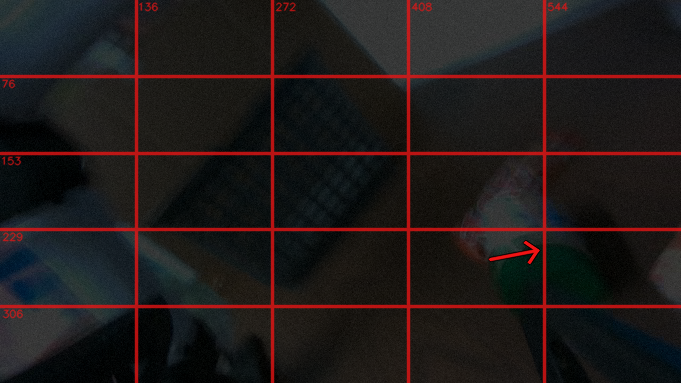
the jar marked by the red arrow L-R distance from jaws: Right 13.6 cm
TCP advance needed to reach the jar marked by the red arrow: 12.5 cm
